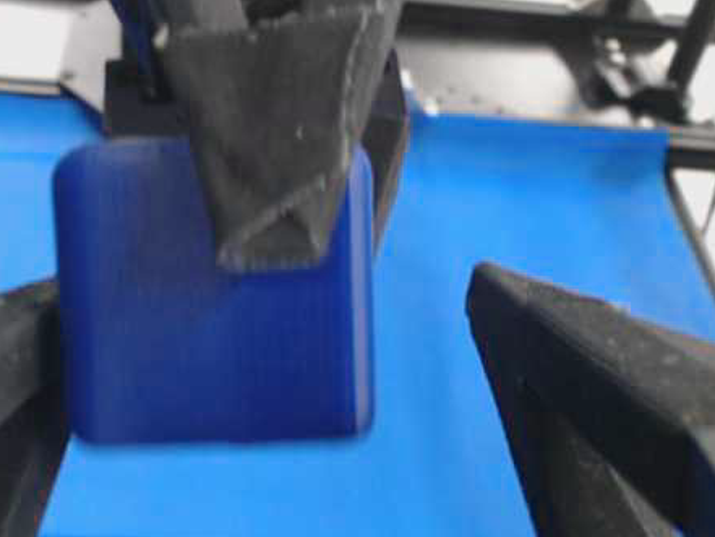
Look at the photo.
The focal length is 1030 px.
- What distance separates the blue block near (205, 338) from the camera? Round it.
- 0.13 m
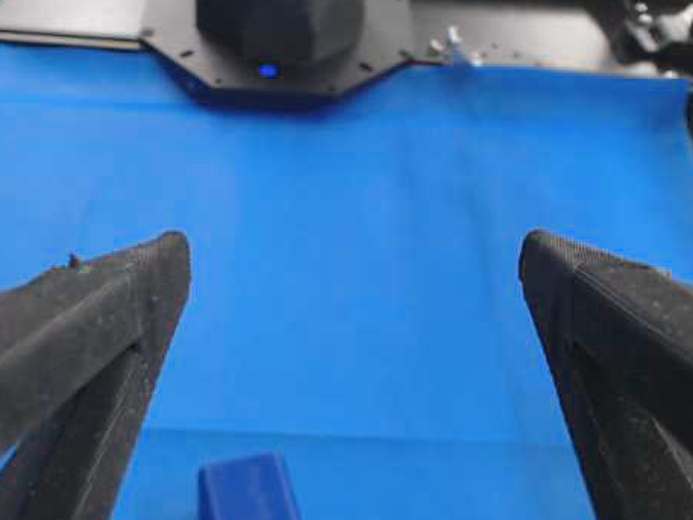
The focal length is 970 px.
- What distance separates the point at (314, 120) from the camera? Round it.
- 0.66 m
